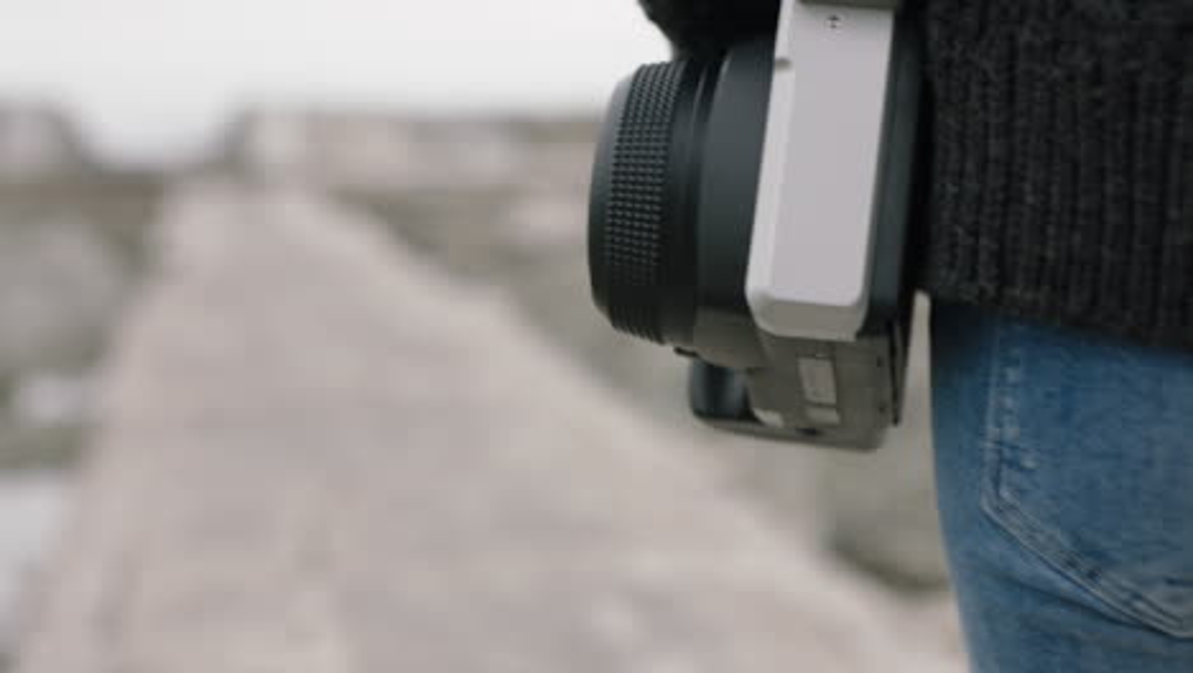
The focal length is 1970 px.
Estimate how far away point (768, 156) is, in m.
0.556
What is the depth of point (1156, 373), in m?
0.523
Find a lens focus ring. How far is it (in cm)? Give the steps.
Location: (641, 202)
Endpoints: (628, 332), (651, 67)
Apparent size = √((651 − 628)² + (332 − 67)²) = 266 px
Actual size ≈ 8.1 cm
Depth = focal length × actual size ÷ apparent size = 1970 × 8.1 ÷ 266 = 60.0 cm
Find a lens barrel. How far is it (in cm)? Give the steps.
Location: (681, 200)
Endpoints: (661, 342), (699, 59)
Apparent size = √((699 − 661)² + (342 − 59)²) = 286 px
Actual size ≈ 8.6 cm
Depth = focal length × actual size ÷ apparent size = 1970 × 8.6 ÷ 286 = 59.2 cm
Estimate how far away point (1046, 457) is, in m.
0.538
